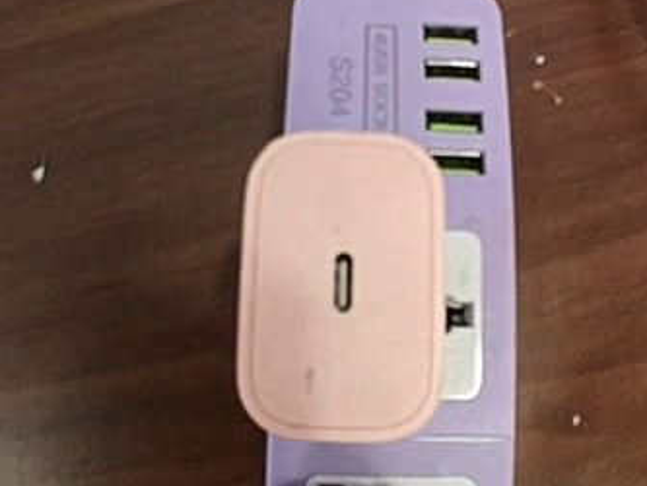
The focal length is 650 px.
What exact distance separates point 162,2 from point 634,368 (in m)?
0.166

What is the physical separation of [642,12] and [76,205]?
179 millimetres

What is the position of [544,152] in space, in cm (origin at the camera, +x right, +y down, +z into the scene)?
(6.1, -2.4, 17.1)

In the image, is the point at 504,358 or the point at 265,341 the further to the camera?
the point at 504,358

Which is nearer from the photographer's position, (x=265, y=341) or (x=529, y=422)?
(x=265, y=341)

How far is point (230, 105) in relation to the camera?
169mm

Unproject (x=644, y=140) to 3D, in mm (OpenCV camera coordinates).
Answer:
(93, -29, 173)

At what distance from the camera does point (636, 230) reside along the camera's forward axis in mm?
167

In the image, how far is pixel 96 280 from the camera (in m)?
0.158

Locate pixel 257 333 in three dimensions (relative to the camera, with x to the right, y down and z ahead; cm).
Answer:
(-0.9, 1.2, 8.5)

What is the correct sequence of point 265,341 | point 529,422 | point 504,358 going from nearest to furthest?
1. point 265,341
2. point 504,358
3. point 529,422

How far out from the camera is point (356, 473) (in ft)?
0.396

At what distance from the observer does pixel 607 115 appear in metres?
0.174

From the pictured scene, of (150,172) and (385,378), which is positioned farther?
(150,172)

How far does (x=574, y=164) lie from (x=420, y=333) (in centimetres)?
10.6

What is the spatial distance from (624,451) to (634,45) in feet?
0.393

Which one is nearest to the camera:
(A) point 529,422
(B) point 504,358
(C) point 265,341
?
(C) point 265,341

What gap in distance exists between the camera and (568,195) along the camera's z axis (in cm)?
16.8

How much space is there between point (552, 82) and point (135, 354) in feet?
0.444

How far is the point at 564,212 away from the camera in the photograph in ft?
0.549

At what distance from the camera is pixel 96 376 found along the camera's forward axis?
0.153 m

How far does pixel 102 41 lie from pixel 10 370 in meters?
0.093

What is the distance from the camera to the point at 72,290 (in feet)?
0.515
